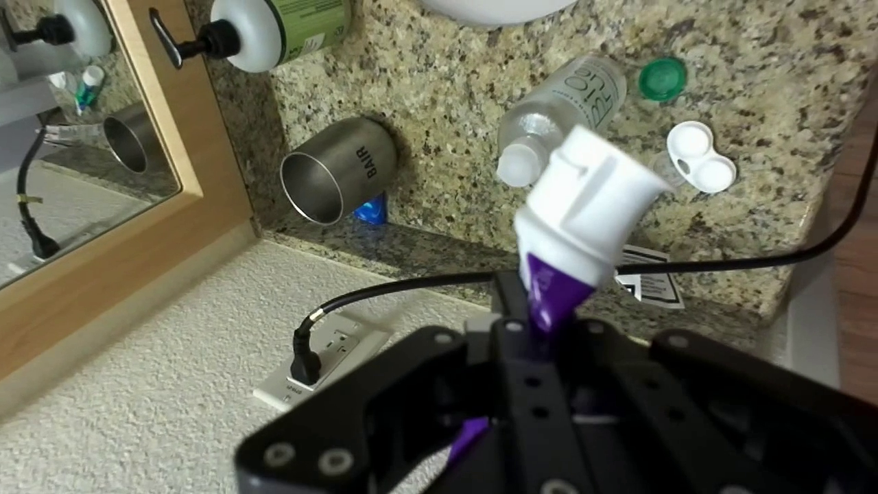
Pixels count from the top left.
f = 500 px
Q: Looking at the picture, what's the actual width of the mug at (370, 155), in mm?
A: Approx. 81 mm
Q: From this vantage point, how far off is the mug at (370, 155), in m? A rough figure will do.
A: Approx. 0.50 m
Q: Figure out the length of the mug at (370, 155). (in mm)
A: Approx. 124 mm
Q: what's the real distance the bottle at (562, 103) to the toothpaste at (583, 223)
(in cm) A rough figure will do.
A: Approx. 22 cm
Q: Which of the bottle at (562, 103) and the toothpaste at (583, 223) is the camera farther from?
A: The bottle
